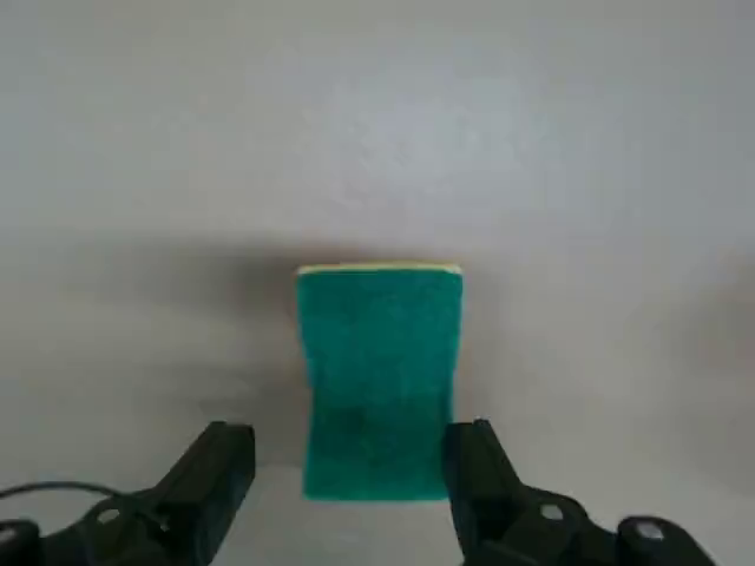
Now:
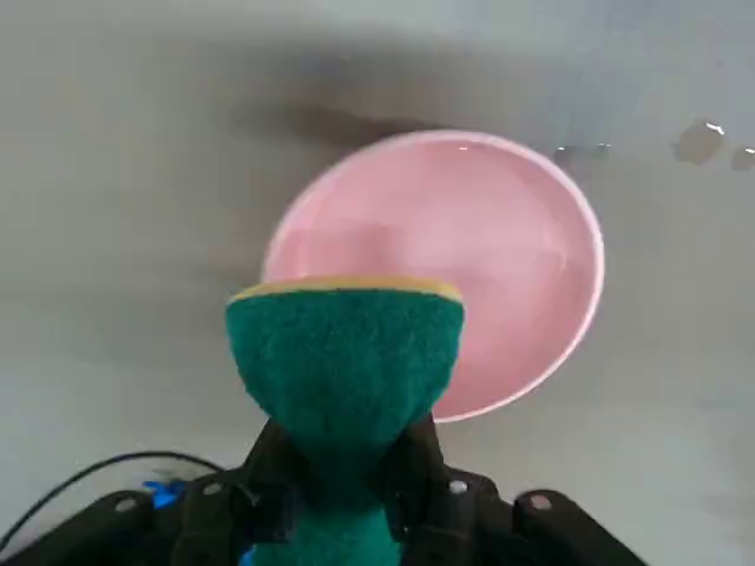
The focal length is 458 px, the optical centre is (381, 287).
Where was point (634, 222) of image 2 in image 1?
out of view
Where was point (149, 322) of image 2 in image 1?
[638, 464]
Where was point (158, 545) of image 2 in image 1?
on the gripper
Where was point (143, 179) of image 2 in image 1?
[685, 314]
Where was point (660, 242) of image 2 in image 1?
out of view
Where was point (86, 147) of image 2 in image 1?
[646, 286]
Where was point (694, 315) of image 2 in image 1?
out of view
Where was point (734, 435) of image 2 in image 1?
out of view
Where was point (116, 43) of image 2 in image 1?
[703, 198]
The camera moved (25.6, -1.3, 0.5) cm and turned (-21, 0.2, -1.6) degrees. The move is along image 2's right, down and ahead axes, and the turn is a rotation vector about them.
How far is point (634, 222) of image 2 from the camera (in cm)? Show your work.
Same point in image 1: out of view, so can't triangulate
Depth ≈ 22.5 cm
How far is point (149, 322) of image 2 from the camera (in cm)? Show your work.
Same point in image 1: (638, 464)
Lens distortion: small
With the camera's turn undone = (638, 464) rotated by (21, -0.2, 1.6) degrees = (616, 294)
Parallax in x = 616 − 149 = 467 px
Pixels from centre = 616 − 381 = 235 px
Depth = (focal length × move right − pixels from centre × move ahead) / parallax = (458 × 25.6 − 235 × 0.5) / 467 = (11724.8 − 117.5) / 467 = 11607.3 / 467 = 24.9 cm
